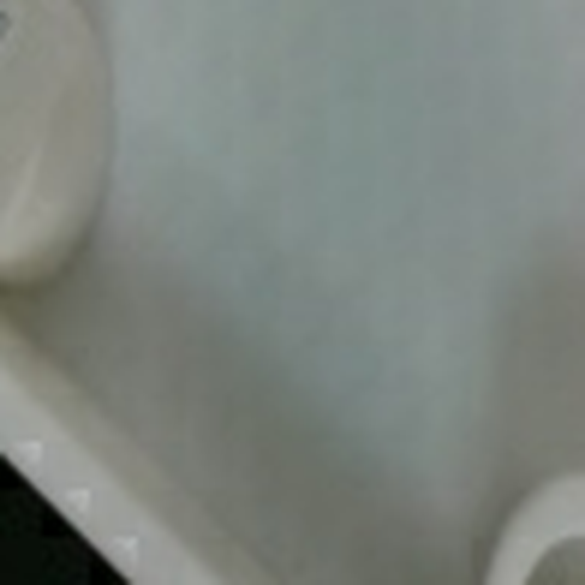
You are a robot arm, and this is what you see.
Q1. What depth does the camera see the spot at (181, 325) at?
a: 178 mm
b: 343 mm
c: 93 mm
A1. a

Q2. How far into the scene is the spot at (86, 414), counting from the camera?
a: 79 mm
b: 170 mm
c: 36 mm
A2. b

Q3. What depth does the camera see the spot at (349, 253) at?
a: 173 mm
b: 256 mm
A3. a

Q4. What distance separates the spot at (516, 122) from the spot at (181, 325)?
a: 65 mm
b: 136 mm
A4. a

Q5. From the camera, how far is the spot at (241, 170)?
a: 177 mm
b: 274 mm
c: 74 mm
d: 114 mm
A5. a

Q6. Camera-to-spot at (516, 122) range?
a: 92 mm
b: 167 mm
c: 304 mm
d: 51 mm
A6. b

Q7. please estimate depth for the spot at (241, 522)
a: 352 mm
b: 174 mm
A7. b

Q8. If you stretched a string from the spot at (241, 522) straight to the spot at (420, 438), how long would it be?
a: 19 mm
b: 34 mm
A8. b

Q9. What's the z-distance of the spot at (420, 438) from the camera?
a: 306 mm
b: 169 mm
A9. b

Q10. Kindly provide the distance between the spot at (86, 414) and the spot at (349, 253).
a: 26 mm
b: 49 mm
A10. b

